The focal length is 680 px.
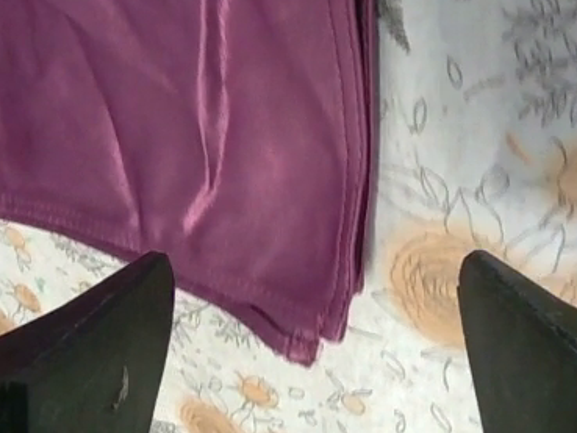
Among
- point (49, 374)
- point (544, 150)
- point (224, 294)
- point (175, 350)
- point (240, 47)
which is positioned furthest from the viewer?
point (175, 350)

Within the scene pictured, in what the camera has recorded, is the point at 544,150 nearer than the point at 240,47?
Yes

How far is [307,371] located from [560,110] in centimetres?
14.4

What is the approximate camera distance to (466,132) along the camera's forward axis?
15.7 centimetres

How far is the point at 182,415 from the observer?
12.89 inches

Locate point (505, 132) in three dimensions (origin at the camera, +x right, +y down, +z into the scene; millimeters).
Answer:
(50, -19, 152)

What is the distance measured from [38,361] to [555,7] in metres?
0.112

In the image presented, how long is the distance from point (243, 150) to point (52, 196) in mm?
109

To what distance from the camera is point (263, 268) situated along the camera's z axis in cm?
21.6

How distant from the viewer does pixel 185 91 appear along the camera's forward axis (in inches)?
7.66

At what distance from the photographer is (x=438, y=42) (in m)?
0.148

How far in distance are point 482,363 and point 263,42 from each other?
9.2 centimetres

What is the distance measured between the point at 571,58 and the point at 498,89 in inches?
0.69

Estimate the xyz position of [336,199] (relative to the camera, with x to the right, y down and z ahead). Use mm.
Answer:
(14, -5, 187)

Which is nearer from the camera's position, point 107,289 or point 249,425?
point 107,289

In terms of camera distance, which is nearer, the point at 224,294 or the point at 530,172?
the point at 530,172

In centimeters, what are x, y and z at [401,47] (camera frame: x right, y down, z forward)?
(2.6, -3.9, 15.4)

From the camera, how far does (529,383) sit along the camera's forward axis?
10.0cm

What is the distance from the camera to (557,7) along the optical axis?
13.0 cm

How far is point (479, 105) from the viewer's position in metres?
0.151

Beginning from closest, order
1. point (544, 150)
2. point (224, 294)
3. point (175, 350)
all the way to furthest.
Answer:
point (544, 150), point (224, 294), point (175, 350)

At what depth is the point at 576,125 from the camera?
0.142 m

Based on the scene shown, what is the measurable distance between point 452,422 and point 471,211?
0.284 ft
